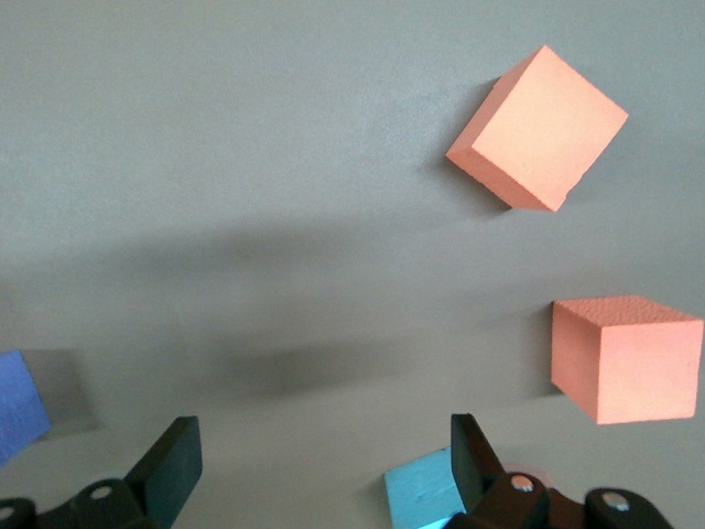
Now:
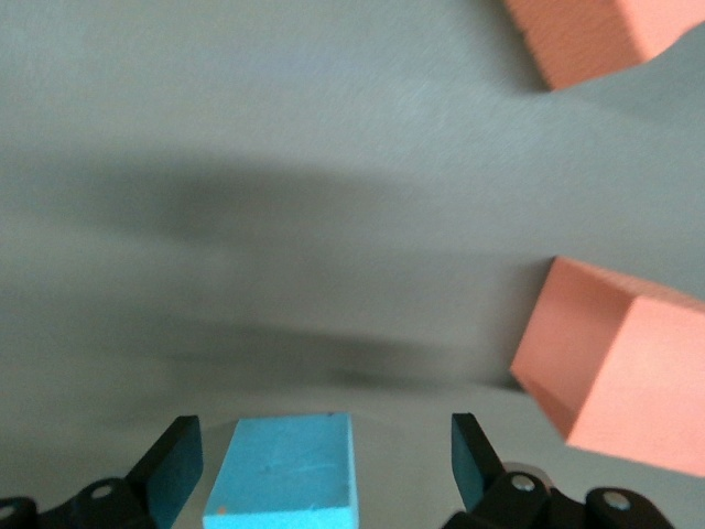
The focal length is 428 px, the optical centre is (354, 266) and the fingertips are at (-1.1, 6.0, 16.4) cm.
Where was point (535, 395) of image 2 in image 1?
[571, 395]
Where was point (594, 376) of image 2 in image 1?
[597, 379]
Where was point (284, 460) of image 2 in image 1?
[427, 488]
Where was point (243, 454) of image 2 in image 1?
[400, 493]
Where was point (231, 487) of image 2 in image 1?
[403, 515]
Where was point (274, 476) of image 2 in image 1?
[427, 500]
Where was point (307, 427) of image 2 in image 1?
[432, 462]
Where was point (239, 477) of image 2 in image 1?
[405, 507]
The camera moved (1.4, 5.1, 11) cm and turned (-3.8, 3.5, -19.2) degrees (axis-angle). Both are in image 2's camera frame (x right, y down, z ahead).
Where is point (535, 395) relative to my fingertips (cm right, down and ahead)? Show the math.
In image 1: (571, 395)
Lens distortion: small
Corrected for the turn = (571, 395) rotated by (3.8, -3.5, 19.2) degrees = (488, 419)
Parallax in x = 488 − 535 = -47 px
Pixels from centre = 488 − 354 = 134 px
Depth = (focal length × move right − pixels from centre × move ahead) / parallax = (428 × 1.4 − 134 × 11) / (-47) = (599.2 − 1474) / (-47) = -874.8 / (-47) = 18.6 cm
Right of the camera = (x − centre x) × depth / focal length = (535 − 354) × 18.6 / 428 = 7.9 cm
Down from the camera = (y − centre y) × depth / focal length = (395 − 266) × 18.6 / 428 = 5.6 cm
From the fingertips = (right, down, depth) − fingertips = (7.9, 5.6, 18.6) − (-1.1, 6.0, 16.4) = (9.0, -0.4, 2.2) cm
Between the fingers? no
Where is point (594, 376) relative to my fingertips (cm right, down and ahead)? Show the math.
In image 1: (597, 379)
Lens distortion: small
Corrected for the turn = (597, 379) rotated by (3.8, -3.5, 19.2) degrees = (517, 412)
Parallax in x = 517 − 594 = -77 px
Pixels from centre = 517 − 354 = 163 px
Depth = (focal length × move right − pixels from centre × move ahead) / parallax = (428 × 1.4 − 163 × 11) / (-77) = (599.2 − 1793) / (-77) = -1193.8 / (-77) = 15.5 cm
Right of the camera = (x − centre x) × depth / focal length = (594 − 354) × 15.5 / 428 = 8.7 cm
Down from the camera = (y − centre y) × depth / focal length = (376 − 266) × 15.5 / 428 = 4.0 cm
From the fingertips = (right, down, depth) − fingertips = (8.7, 4.0, 15.5) − (-1.1, 6.0, 16.4) = (9.8, -2.0, -0.9) cm
Between the fingers? no
